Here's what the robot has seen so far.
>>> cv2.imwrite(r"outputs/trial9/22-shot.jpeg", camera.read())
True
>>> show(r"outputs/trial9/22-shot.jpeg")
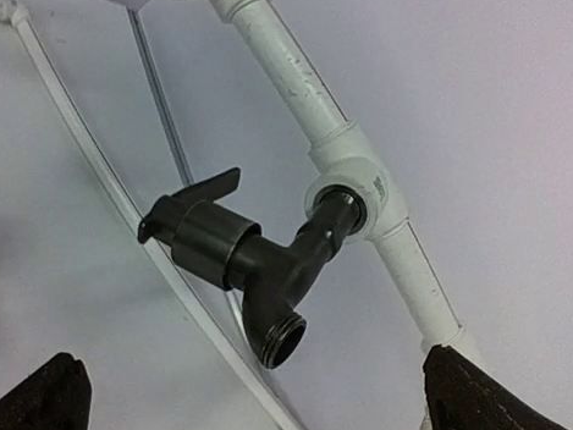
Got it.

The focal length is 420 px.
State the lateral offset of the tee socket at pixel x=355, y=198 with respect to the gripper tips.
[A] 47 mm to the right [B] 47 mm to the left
[A]
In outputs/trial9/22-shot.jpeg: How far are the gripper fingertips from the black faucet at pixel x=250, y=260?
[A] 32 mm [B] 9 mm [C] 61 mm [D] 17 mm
[C]
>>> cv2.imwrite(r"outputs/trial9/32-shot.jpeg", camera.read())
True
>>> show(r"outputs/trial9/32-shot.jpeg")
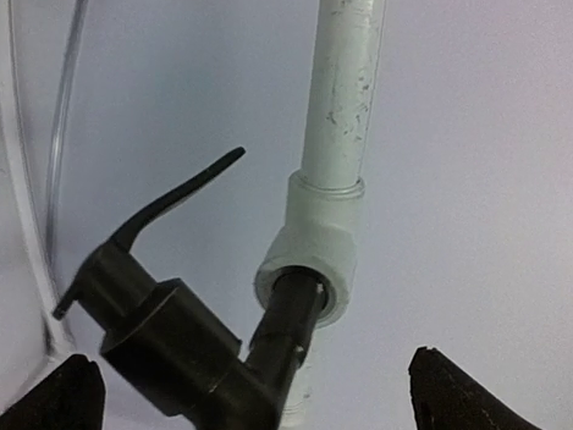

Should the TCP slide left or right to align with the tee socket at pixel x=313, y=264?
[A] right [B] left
[A]
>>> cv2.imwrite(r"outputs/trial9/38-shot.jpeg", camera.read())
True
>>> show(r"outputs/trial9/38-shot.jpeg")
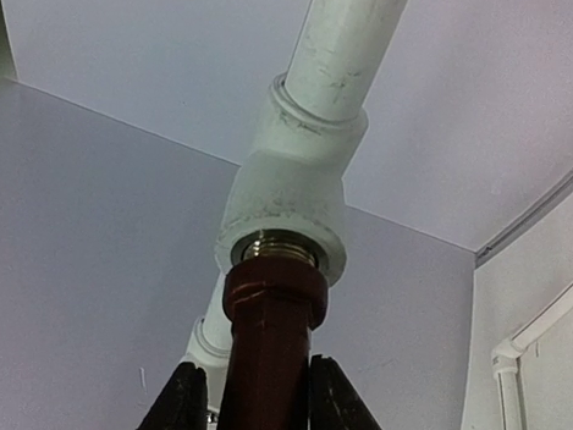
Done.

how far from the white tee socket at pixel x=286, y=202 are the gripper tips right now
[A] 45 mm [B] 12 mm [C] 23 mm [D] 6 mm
[A]
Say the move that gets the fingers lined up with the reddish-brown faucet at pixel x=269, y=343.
1 mm to the right, 13 mm up
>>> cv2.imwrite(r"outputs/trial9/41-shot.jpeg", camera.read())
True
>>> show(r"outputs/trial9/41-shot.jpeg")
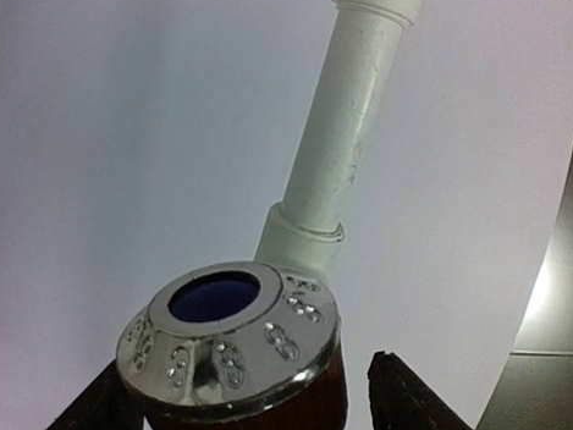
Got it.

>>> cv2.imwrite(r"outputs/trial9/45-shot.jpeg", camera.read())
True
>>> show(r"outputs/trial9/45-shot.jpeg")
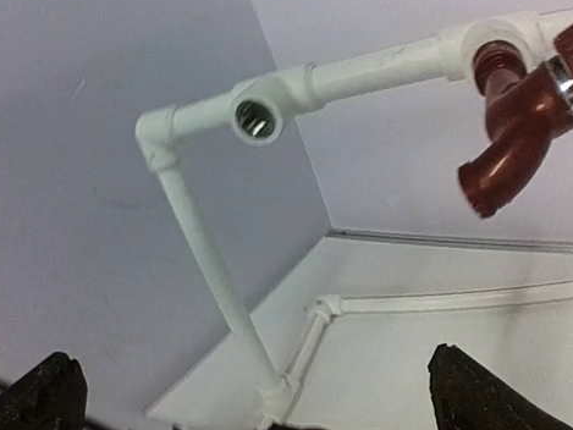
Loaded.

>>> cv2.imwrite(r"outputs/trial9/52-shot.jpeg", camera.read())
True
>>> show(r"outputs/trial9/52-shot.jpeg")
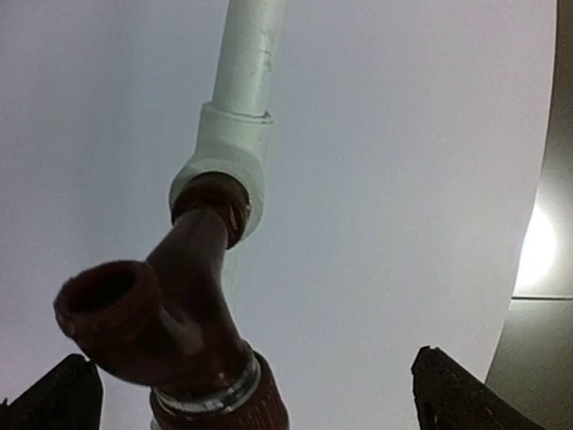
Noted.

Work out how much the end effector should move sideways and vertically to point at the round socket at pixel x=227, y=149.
13 mm to the left, 18 mm up
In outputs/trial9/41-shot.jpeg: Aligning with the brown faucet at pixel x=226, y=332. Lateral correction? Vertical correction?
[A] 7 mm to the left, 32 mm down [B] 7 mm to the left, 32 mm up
[B]
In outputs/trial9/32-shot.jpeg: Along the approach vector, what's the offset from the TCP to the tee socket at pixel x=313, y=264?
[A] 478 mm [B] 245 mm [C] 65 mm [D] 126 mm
[C]
